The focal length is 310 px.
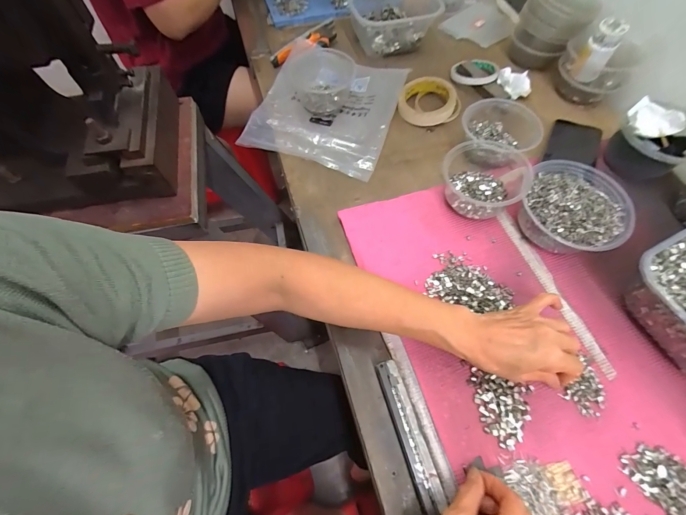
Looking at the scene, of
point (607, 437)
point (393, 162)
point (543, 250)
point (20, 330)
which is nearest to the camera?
point (20, 330)

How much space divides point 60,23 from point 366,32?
1.586 ft

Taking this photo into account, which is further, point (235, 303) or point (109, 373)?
point (235, 303)

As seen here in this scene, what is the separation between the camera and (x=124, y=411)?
0.225 metres

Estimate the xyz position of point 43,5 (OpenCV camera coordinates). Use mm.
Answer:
(-325, -273, 340)

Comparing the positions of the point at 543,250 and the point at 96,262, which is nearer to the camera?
the point at 96,262

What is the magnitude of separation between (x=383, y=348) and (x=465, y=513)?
0.169m

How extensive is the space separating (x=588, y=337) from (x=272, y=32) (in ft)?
2.518

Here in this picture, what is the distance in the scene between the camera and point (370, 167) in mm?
509

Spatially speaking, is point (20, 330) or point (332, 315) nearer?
point (20, 330)

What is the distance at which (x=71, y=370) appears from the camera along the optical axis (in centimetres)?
19.2

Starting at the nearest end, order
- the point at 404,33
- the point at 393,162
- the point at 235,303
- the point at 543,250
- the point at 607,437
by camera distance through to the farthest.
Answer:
1. the point at 235,303
2. the point at 607,437
3. the point at 543,250
4. the point at 393,162
5. the point at 404,33

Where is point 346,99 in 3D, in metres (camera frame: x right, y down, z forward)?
(0.006, -0.284, 0.566)

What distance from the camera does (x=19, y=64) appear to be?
1.178 ft

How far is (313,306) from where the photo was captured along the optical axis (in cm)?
33.1

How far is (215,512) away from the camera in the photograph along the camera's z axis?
0.373m

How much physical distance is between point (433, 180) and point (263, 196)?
573 mm

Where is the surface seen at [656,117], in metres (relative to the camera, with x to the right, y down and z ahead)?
(0.425, -0.189, 0.425)

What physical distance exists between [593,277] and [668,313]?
0.087 m

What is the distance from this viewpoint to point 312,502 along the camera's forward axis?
0.854m

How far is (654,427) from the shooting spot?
1.102 ft

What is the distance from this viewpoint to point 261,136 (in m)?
0.537

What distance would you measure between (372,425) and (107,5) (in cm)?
94.8
